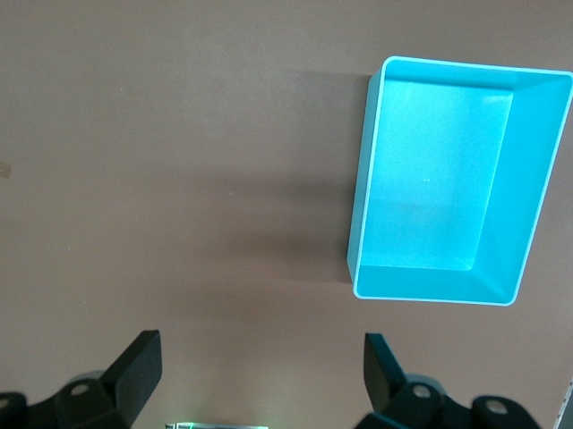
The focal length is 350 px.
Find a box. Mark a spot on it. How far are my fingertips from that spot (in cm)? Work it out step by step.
Where the fingertips would meet: at (265, 341), depth ≈ 16.4 cm
Box: at (529, 179), depth ≈ 48.1 cm
Ahead = object depth - fingertip depth = 48.1 - 16.4 = 31.7 cm
Right of the fingertips ≈ 34.9 cm
Down from the fingertips ≈ -11.1 cm
Total distance = sqrt(ahead^2 + right^2 + down^2) = sqrt(31.7^2 + 34.9^2 + (-11.1)^2) = 48.4 cm
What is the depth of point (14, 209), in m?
0.543
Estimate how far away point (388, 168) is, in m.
0.543
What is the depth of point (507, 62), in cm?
50.6
